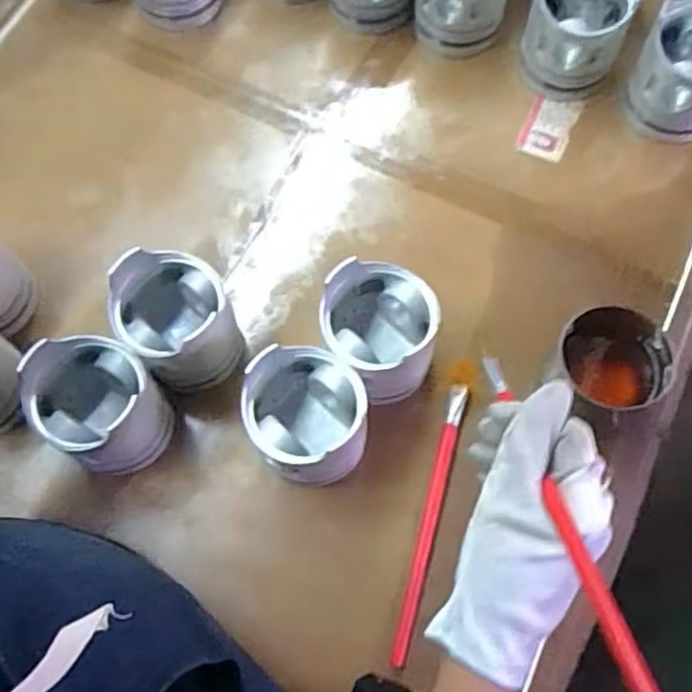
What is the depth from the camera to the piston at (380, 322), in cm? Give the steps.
Edge pixels: (377, 260), (377, 405)
Physical size across the view ≈ 13.6 cm
Apparent size = 405 - 260 = 145 px
Focal length ≈ 670 px
Depth = focal length × physical size / apparent size = 670 × 13.6 / 145 = 62.8 cm
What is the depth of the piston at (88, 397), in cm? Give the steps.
Edge pixels: (21, 405), (171, 405)
Physical size across the view ≈ 13.8 cm
Apparent size = 171 - 21 = 150 px
Depth = focal length × physical size / apparent size = 670 × 13.8 / 150 = 61.6 cm
